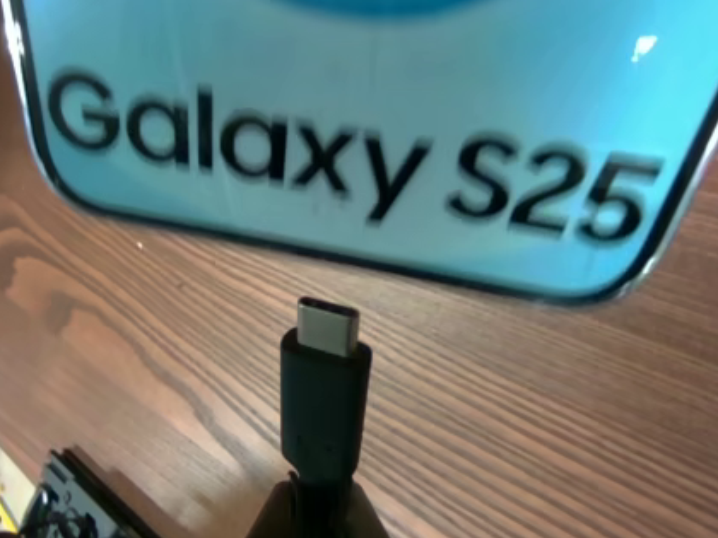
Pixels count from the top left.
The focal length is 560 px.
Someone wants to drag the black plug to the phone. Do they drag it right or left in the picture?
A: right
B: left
A
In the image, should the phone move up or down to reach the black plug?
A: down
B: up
A
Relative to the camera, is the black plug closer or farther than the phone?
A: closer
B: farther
B
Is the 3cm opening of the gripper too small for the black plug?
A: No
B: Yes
A
